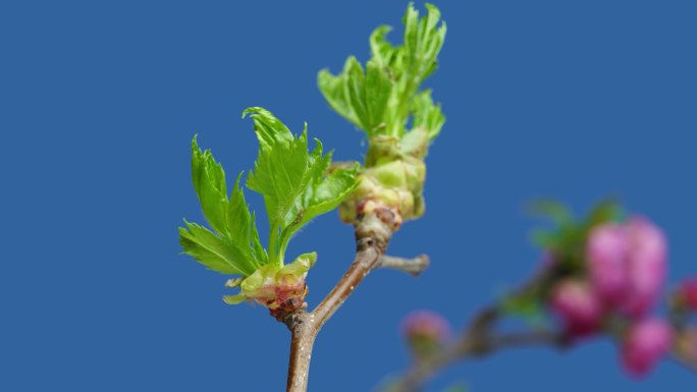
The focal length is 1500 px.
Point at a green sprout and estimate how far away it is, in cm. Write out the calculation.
Pixel: (285, 214)
Edges: (232, 303), (306, 124)
Apparent size = √((306 − 232)² + (303 − 124)²) = 194 px
Real size ≈ 2.5 cm
Distance = focal length × real size / apparent size = 1500 × 2.5 / 194 = 19.3 cm
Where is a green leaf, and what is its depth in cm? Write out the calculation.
Pixel: (292, 179)
Edges: (270, 112), (282, 263)
Apparent size = √((282 − 270)² + (263 − 112)²) = 151 px
Real size ≈ 2.0 cm
Distance = focal length × real size / apparent size = 1500 × 2.0 / 151 = 19.9 cm
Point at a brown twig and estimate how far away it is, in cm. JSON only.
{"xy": [406, 264], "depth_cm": 21.7}
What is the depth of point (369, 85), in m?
0.21
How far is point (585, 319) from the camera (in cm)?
13.4
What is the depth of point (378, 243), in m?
0.20
